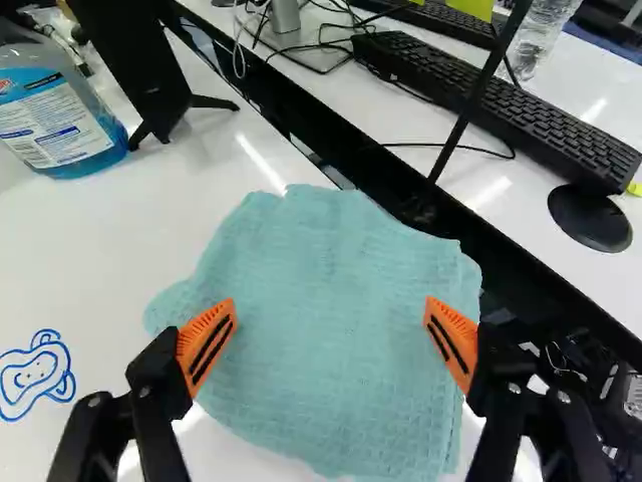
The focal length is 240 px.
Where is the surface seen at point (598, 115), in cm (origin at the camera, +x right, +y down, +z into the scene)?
(40.3, -20.1, 34.2)

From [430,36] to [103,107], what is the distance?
1.841ft

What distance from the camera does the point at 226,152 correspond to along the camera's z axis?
0.310 m

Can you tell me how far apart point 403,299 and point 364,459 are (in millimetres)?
106

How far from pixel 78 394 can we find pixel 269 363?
0.501 feet

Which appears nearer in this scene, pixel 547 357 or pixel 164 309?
pixel 164 309

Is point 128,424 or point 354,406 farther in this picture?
point 354,406

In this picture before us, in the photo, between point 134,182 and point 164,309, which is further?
point 134,182

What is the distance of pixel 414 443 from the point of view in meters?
0.147

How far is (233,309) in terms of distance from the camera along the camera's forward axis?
0.180 m

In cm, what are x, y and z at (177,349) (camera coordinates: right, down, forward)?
(-7.5, 4.9, 11.8)

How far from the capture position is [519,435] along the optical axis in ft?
0.285

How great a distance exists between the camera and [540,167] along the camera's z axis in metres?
0.290

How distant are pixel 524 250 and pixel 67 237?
0.467m

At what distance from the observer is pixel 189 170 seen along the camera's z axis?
294 mm

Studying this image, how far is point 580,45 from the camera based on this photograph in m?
0.466

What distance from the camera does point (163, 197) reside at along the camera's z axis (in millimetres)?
272

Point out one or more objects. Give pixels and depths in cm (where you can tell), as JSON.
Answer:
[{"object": "white counter", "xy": [101, 236], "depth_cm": 24.7}, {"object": "green towel", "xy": [326, 302], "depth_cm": 19.0}, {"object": "keyboard", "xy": [497, 100], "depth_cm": 31.5}, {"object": "dark stand", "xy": [135, 70], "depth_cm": 20.9}, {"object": "blue drawing", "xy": [37, 375]}]
